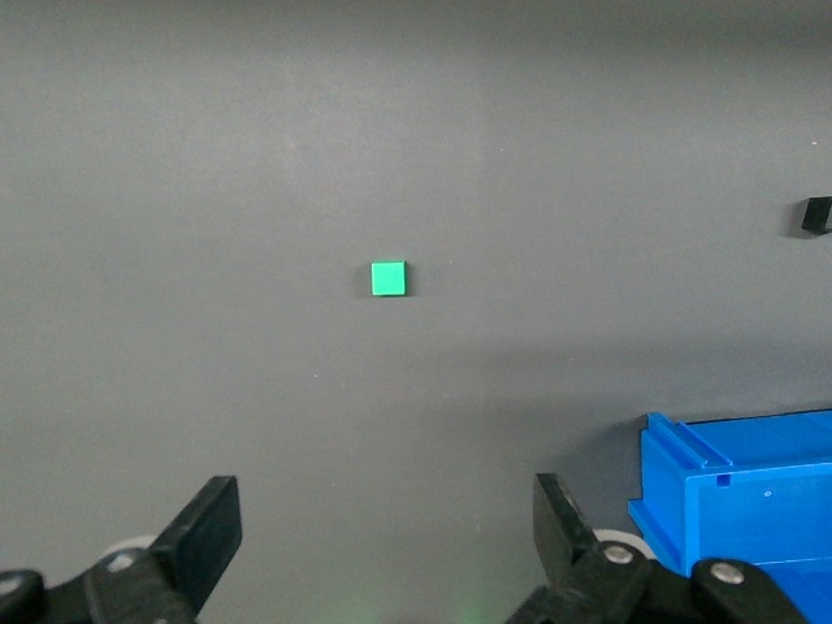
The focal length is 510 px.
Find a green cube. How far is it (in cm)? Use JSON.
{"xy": [389, 280], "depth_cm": 57.9}
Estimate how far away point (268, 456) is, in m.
0.63
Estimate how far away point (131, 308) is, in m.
0.60
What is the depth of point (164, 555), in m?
0.11
